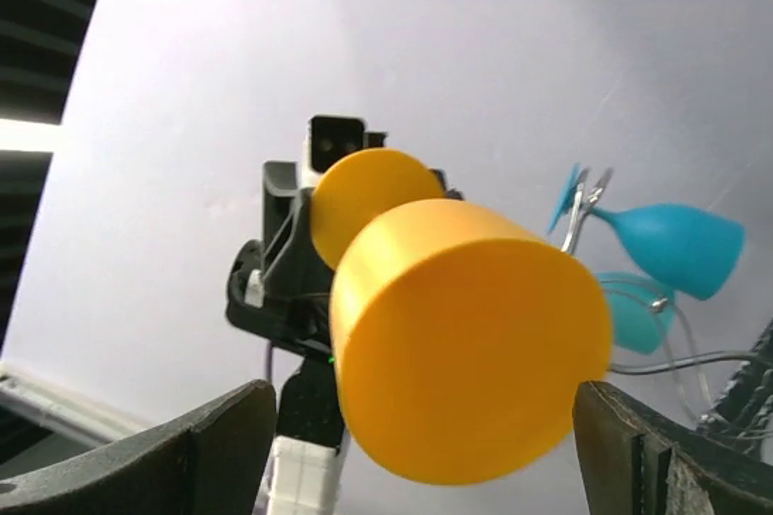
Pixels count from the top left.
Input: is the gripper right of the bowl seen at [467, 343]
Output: no
